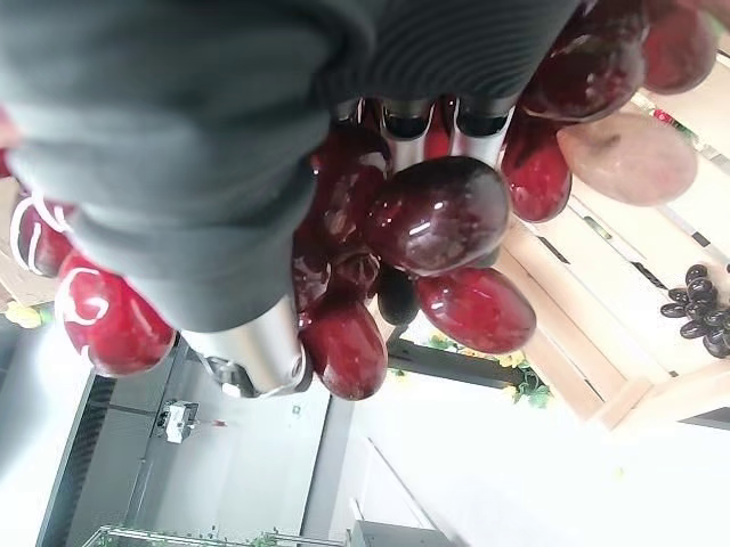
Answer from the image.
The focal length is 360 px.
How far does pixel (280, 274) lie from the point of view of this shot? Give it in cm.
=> 7.1
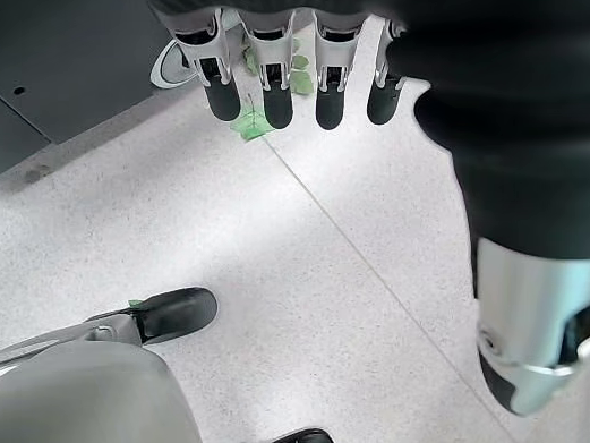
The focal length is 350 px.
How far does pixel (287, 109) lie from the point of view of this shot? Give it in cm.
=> 18.3
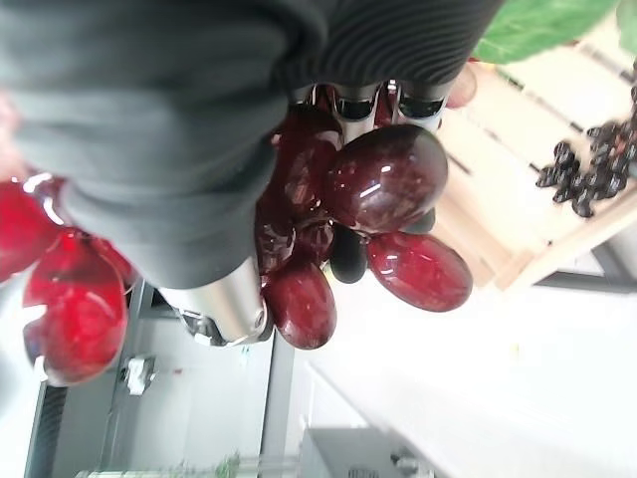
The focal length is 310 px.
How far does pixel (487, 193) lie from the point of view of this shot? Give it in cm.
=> 44.8
